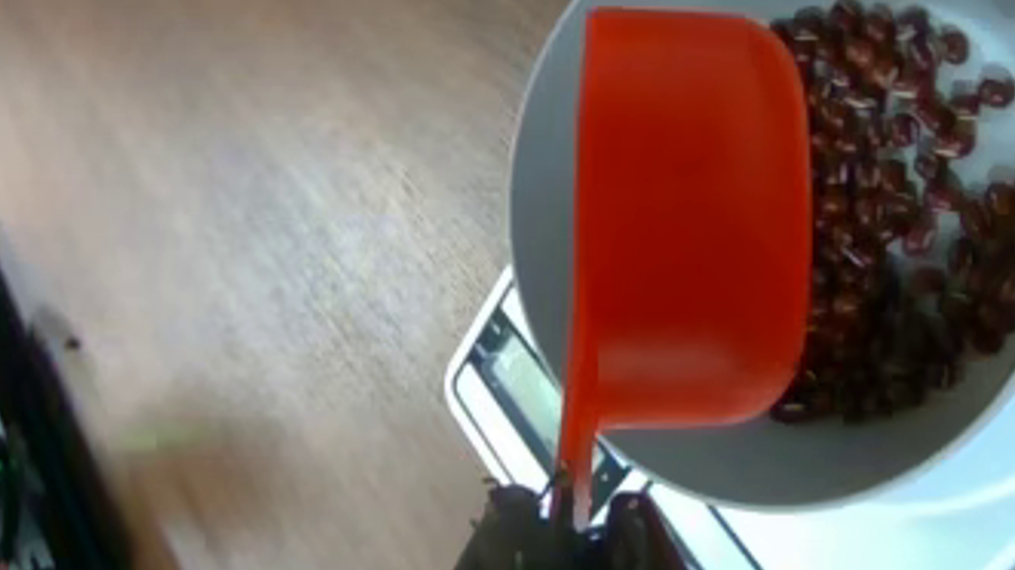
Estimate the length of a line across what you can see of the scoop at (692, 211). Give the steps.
Actual size: about 4.7 cm
Endpoints: (680, 426), (704, 13)
Size in the image = sqrt((704 - 680)^2 + (426 - 13)^2) = 414 px
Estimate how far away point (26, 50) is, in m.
0.598
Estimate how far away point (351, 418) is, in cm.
38.2
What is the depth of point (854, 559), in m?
0.233
